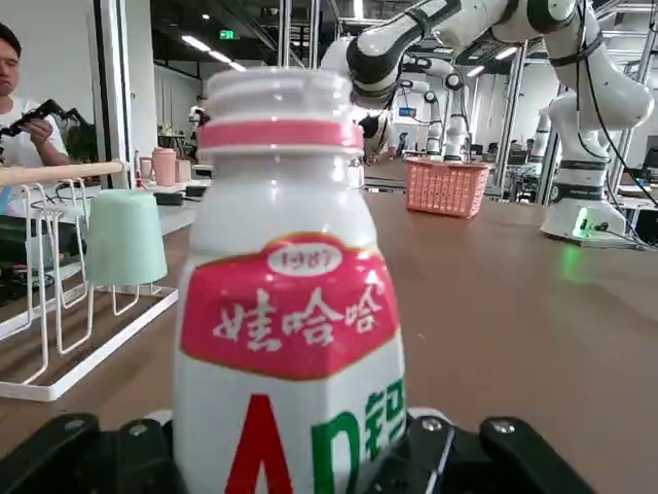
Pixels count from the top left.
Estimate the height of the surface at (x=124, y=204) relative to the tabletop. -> It's 6.1 in up.
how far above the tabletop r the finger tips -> The drop is 5.2 in.
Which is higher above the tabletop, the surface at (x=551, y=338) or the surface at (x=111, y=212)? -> The surface at (x=111, y=212) is higher.
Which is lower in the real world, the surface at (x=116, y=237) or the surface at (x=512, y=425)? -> It's the surface at (x=116, y=237).
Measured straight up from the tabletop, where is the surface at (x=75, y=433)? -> It's 6.1 in up.
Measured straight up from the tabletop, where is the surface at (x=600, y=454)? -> It's 0.0 in up.
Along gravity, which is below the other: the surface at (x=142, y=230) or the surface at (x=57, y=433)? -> It's the surface at (x=142, y=230).
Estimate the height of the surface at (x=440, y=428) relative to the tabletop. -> It's 6.1 in up.
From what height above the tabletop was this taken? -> The camera is at 8.8 in.
